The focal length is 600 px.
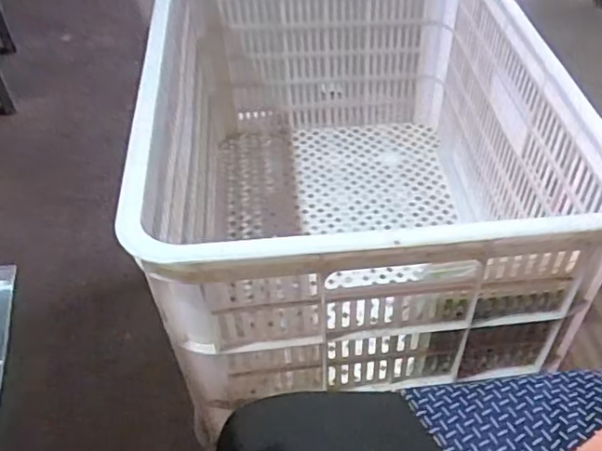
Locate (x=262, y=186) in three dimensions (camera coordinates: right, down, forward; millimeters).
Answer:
(-56, -60, 948)

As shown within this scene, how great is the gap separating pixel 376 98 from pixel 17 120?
1.012 m

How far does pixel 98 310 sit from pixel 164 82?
25.55 inches

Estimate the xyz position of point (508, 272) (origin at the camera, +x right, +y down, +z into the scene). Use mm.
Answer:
(172, 39, 482)

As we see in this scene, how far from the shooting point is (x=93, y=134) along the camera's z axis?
1528 mm

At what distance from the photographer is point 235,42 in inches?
36.79

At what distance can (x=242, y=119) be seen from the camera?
1034 millimetres

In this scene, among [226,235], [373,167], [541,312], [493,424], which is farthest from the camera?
[373,167]

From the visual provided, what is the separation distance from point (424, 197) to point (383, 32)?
261 millimetres

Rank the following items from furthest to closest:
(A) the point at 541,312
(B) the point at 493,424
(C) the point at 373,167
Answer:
(C) the point at 373,167 → (A) the point at 541,312 → (B) the point at 493,424

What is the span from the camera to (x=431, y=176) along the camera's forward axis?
3.102 feet

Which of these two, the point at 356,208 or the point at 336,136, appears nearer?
the point at 356,208

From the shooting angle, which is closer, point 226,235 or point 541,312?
point 541,312

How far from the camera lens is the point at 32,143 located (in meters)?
1.523

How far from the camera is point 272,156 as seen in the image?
1003 mm

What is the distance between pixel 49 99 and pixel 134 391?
37.97 inches

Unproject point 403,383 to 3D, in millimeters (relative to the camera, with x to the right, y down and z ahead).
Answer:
(102, 157, 585)

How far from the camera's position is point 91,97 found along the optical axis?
1588 millimetres

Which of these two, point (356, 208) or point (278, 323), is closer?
point (278, 323)

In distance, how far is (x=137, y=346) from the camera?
112.5 cm

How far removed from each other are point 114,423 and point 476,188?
0.688 metres

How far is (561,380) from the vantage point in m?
0.445

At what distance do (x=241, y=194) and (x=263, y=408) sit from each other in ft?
1.532
